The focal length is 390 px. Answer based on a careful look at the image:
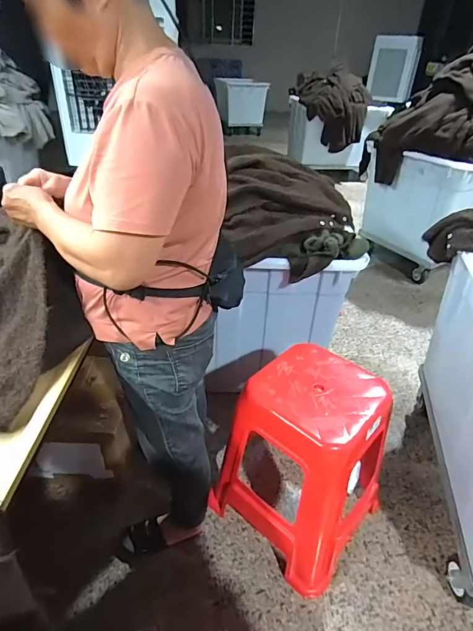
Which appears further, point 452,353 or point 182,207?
point 452,353

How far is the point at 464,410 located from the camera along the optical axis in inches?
41.64

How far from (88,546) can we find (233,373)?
2.342 ft

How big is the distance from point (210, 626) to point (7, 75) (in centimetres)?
278.5

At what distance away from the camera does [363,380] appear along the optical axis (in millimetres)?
1089

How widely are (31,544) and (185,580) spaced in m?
0.48

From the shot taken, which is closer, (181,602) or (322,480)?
(322,480)

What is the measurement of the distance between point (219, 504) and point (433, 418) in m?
0.78

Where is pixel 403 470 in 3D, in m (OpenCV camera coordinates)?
(0.591, 0.547, 1.387)

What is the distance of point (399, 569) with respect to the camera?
1.11 m

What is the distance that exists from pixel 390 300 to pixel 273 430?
1751 mm

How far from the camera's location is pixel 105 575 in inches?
41.77

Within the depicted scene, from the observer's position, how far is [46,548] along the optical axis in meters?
1.17

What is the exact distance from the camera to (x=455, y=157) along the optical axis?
6.449 ft

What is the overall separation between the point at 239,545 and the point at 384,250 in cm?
218.2

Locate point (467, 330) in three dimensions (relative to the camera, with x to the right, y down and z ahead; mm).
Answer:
(640, 40, 1086)

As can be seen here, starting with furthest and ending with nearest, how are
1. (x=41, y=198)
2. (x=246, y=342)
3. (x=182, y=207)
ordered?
1. (x=246, y=342)
2. (x=41, y=198)
3. (x=182, y=207)

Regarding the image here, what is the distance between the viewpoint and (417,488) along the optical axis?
131.8cm

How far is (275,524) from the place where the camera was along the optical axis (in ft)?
3.40

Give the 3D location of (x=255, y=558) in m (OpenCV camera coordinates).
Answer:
(0.054, 0.696, 1.123)

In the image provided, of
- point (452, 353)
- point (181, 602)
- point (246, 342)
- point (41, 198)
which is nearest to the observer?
point (41, 198)

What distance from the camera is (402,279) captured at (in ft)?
7.93
